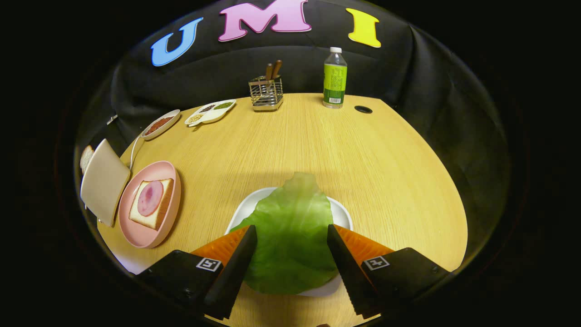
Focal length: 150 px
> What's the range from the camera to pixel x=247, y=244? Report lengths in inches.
~4.3 in.
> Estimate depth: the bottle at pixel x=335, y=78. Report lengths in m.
~0.312 m.
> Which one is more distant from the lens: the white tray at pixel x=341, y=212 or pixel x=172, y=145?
Pixel x=172, y=145.
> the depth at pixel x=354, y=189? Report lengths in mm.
~202 mm.
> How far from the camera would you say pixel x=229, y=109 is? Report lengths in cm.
~43.3 cm.
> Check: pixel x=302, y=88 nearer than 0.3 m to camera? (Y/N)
N.
